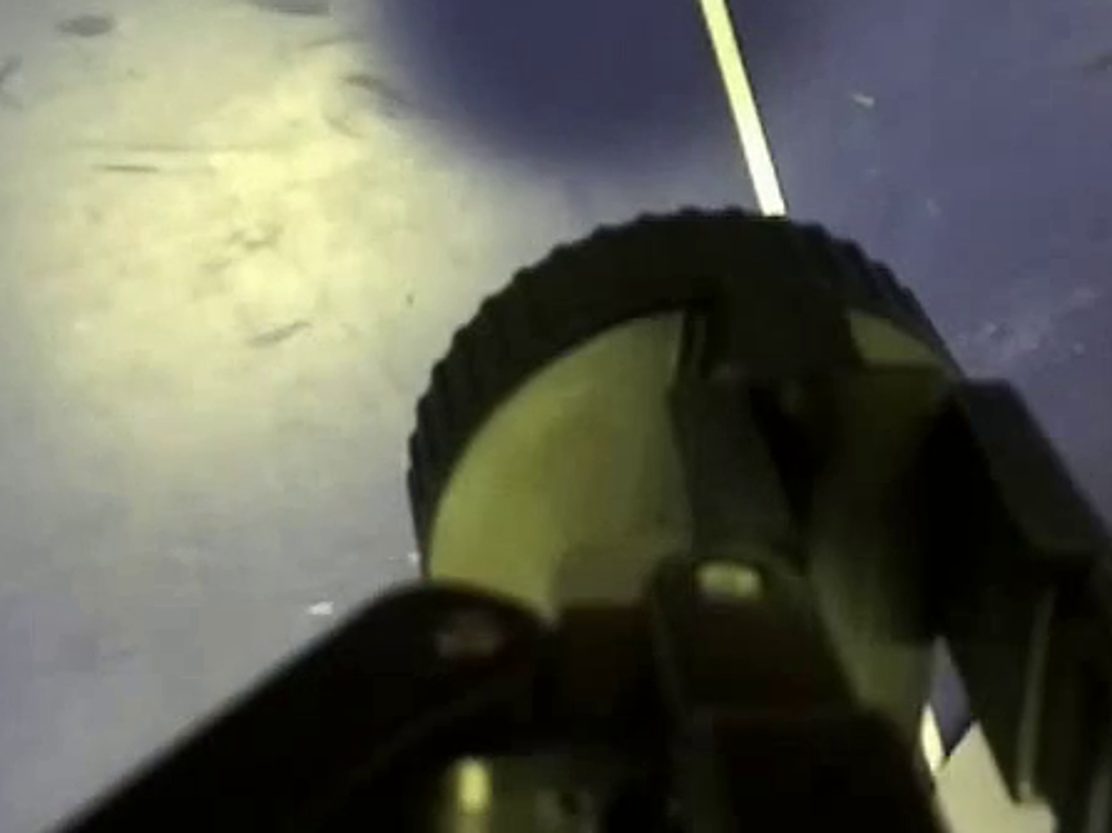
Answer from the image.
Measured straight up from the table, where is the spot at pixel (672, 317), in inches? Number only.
4.5

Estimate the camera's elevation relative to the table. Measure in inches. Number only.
10.5

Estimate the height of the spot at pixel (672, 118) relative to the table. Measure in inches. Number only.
0.0

